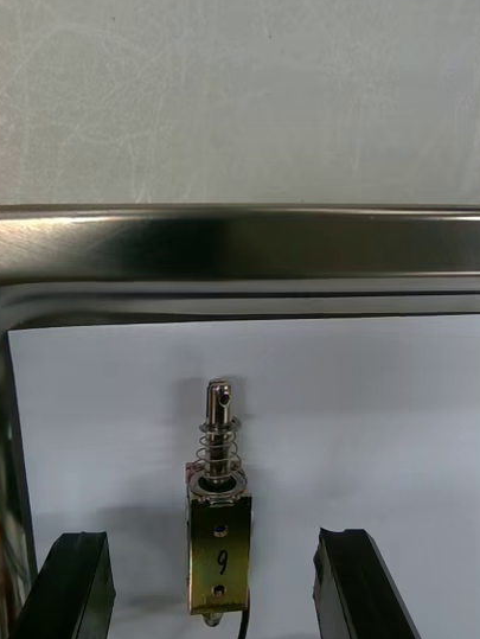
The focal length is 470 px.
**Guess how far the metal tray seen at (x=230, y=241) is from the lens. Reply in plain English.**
As far as I can tell, the metal tray seen at (x=230, y=241) is 7.2 cm from the camera.

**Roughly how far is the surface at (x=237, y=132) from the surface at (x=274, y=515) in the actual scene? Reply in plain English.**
Measured point to point, the surface at (x=237, y=132) and the surface at (x=274, y=515) are 9.1 cm apart.

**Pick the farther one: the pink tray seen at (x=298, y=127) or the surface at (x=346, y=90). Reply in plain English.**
I can't find the pink tray in this picture.

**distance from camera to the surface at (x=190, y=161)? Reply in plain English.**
The camera sees the surface at (x=190, y=161) at a depth of 9.8 cm.

